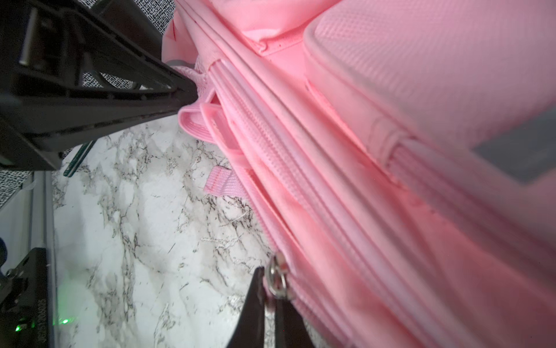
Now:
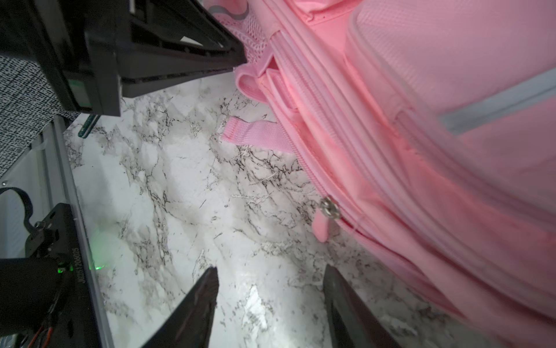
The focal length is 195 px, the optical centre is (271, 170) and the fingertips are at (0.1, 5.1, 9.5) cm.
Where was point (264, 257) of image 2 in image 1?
[230, 314]
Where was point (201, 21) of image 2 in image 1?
[141, 64]
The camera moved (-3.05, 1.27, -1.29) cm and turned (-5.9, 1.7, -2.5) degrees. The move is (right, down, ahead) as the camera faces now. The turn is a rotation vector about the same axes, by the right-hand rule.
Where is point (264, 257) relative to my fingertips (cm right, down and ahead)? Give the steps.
Same point in image 1: (230, 314)
Lens distortion: small
Corrected for the turn = (230, 314) rotated by (5.9, -1.7, 2.5) degrees = (221, 284)
Parallax in x = 221 − 264 = -43 px
Pixels from centre = 221 − 271 = -50 px
Depth = (focal length × move right − pixels from centre × move ahead) ÷ parallax = (195 × (-3.05) − (-50) × (-1.29)) ÷ (-43) = (-594.75 − 64.5) ÷ (-43) = -659.25 ÷ (-43) = 15.3 cm
Right of the camera ≈ -0.6 cm
Down from the camera ≈ 6.4 cm
From the fingertips = (right, down, depth) − fingertips = (-0.6, 6.4, 15.3) − (0.1, 5.1, 9.5) = (-0.7, 1.3, 5.8) cm
Between the fingers? no
